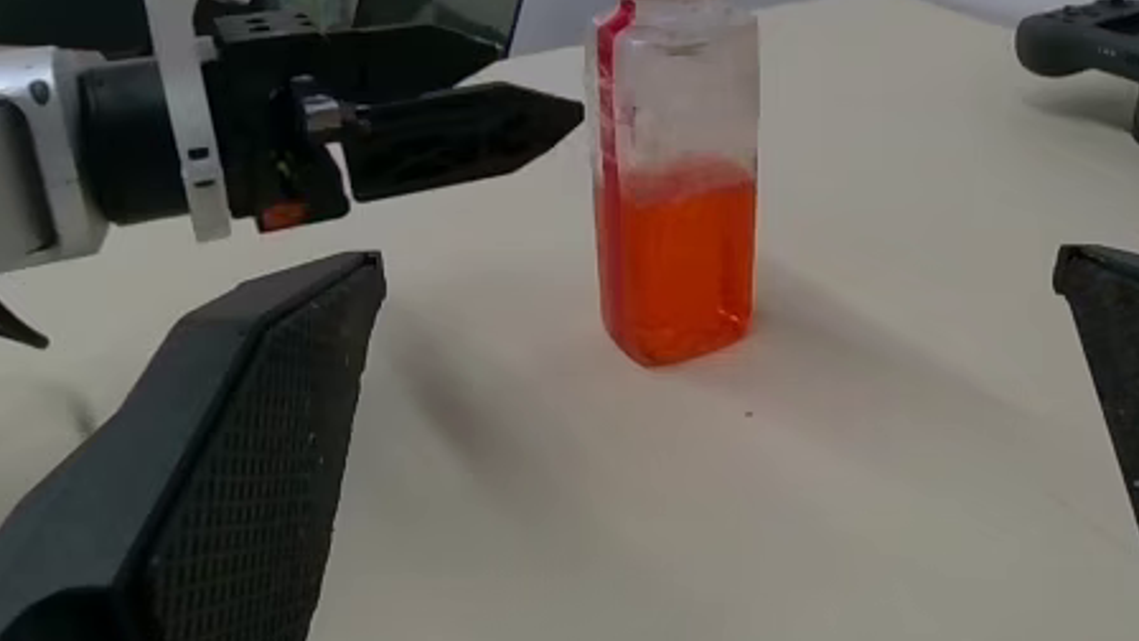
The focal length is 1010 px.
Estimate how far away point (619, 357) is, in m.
0.391
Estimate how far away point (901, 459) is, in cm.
33.3
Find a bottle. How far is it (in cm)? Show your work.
Location: (672, 62)
Edges: (593, 149), (756, 142)
Size in pixels = √((756 - 593)² + (149 - 142)²) = 163 px
Actual size ≈ 6.2 cm
Distance from the camera = focal length × actual size / size in pixels = 1010 × 6.2 / 163 = 38.4 cm
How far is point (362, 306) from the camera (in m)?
0.098
